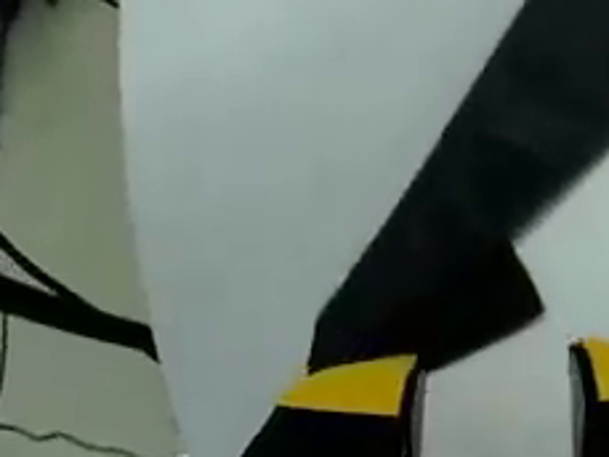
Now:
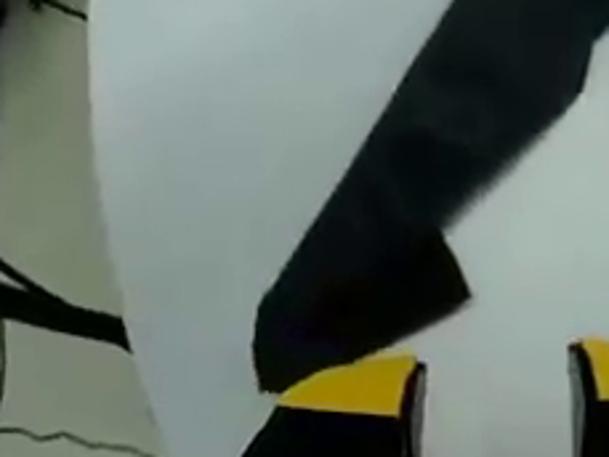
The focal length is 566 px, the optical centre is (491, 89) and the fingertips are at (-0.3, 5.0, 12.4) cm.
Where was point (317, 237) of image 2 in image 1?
[382, 245]
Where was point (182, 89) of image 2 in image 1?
[222, 83]
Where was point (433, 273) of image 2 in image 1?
[505, 287]
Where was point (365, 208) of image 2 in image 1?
[434, 218]
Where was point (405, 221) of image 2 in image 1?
[474, 232]
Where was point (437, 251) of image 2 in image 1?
[508, 263]
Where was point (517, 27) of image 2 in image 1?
[587, 36]
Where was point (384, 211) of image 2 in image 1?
[453, 221]
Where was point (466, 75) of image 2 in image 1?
[535, 85]
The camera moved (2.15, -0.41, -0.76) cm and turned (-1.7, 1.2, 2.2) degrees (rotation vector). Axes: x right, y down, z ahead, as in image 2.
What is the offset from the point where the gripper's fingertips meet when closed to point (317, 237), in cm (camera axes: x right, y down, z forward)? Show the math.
In image 1: (382, 245)
Lens distortion: too large to triangulate
Depth ≈ 18.0 cm
Right of the camera ≈ -5.9 cm
Down from the camera ≈ 5.0 cm
Offset = (right, down, depth) − fingertips = (-5.9, 5.0, 18.0) − (-0.3, 5.0, 12.4) = (-5.6, 0.0, 5.6) cm
Between the fingers? no
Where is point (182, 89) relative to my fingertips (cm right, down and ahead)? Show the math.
In image 1: (222, 83)
Lens distortion: too large to triangulate
Depth ≈ 25.0 cm
Right of the camera ≈ -15.3 cm
Down from the camera ≈ 0.0 cm
Offset = (right, down, depth) − fingertips = (-15.3, 0.0, 25.0) − (-0.3, 5.0, 12.4) = (-15.0, -5.0, 12.6) cm
Between the fingers? no
